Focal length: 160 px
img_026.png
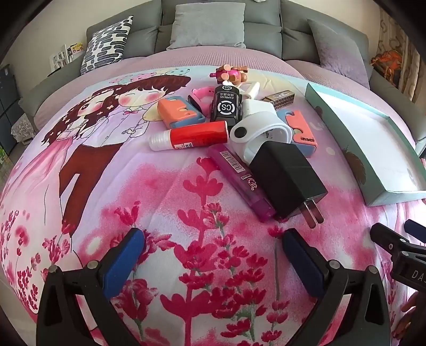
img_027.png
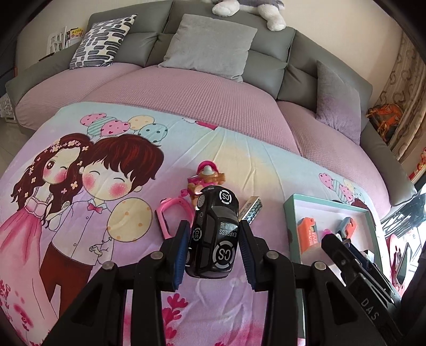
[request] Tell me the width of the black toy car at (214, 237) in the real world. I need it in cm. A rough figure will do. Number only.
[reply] 3
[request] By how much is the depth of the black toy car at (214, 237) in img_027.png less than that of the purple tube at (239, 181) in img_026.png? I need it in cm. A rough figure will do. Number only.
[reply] 2
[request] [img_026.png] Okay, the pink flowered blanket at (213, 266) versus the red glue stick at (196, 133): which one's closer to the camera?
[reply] pink flowered blanket
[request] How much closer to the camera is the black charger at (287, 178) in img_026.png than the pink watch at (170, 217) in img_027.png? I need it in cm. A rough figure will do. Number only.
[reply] 11
